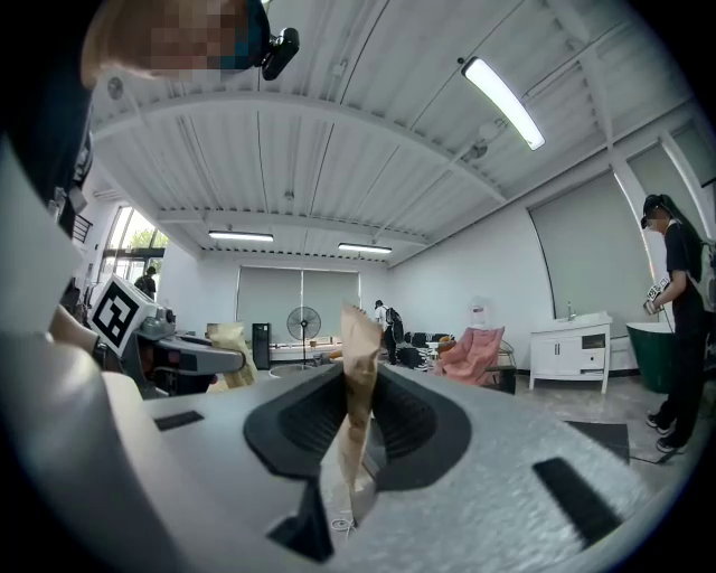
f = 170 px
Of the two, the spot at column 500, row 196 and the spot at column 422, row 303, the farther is the spot at column 422, row 303.
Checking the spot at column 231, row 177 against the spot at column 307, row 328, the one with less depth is the spot at column 231, row 177.
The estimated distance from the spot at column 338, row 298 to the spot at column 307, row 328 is 1.42 m.
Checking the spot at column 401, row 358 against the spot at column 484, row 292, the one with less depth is the spot at column 484, row 292.
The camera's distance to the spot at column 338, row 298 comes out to 4.96 m.
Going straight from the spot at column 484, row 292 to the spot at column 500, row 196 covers 1.66 m.
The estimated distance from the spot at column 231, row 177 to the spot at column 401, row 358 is 4.61 m.
